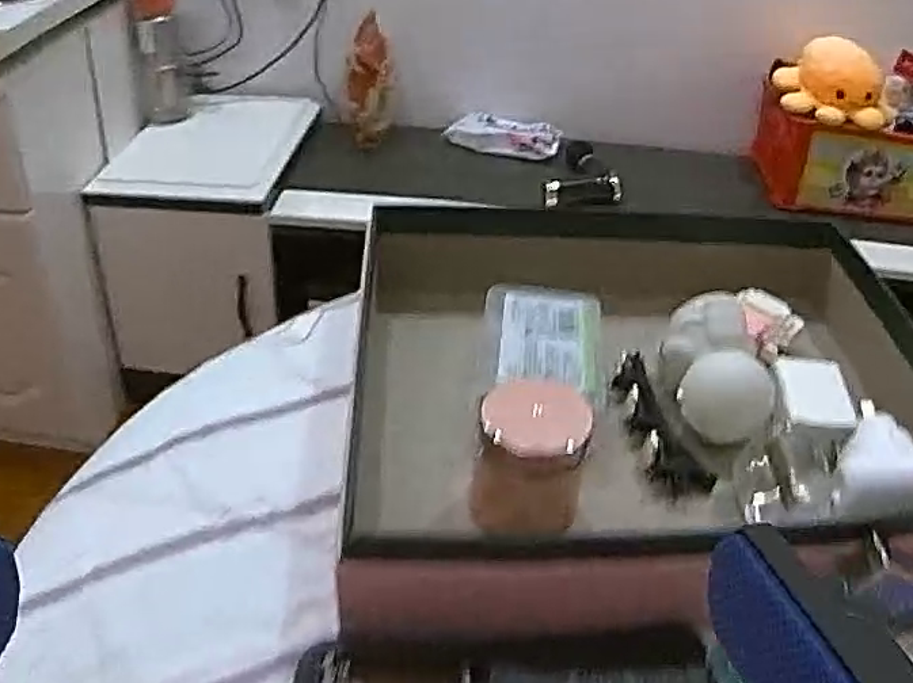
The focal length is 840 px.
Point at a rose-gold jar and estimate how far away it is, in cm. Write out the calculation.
Position in the image: (537, 423)
Edge pixels: (478, 451), (583, 464)
Size in pixels = sqrt((583 - 478)^2 + (464 - 451)^2) = 106 px
True size ≈ 4.1 cm
Depth = focal length * true size / size in pixels = 840 * 4.1 / 106 = 32.5 cm
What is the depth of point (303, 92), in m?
1.525
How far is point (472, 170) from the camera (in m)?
1.354
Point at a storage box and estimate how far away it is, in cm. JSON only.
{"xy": [817, 166], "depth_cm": 119.8}
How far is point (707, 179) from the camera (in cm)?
133.1
